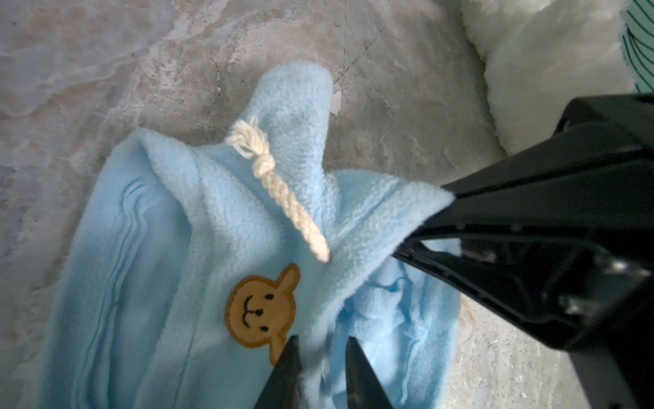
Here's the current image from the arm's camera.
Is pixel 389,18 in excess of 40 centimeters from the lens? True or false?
false
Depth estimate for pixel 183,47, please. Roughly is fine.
The depth of pixel 183,47 is 14 centimeters.
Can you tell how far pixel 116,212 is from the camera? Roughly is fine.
The distance from the camera to pixel 116,212 is 10 centimeters.
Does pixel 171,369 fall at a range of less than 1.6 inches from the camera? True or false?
false
